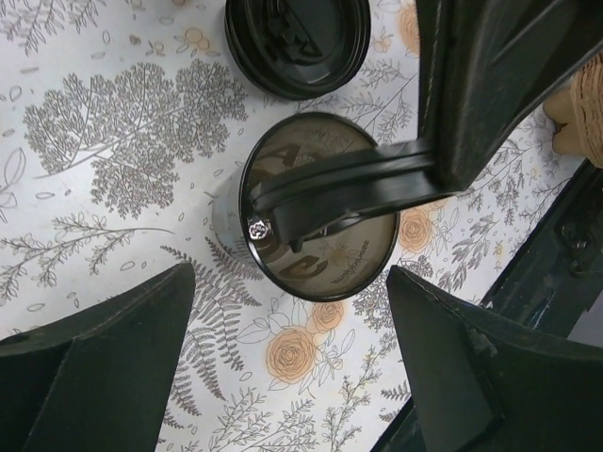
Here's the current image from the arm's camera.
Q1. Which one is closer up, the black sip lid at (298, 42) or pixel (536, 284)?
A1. black sip lid at (298, 42)

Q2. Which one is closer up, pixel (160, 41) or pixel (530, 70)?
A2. pixel (530, 70)

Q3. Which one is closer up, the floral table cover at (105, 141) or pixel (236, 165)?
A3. floral table cover at (105, 141)

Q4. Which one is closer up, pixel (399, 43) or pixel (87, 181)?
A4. pixel (87, 181)

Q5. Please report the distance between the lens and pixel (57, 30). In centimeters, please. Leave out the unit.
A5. 20.8

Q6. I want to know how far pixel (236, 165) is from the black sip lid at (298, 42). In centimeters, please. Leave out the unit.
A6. 8.7

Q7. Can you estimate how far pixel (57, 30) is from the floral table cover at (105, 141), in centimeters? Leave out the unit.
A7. 6.6

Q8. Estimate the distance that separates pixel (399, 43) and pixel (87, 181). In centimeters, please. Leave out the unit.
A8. 26.4

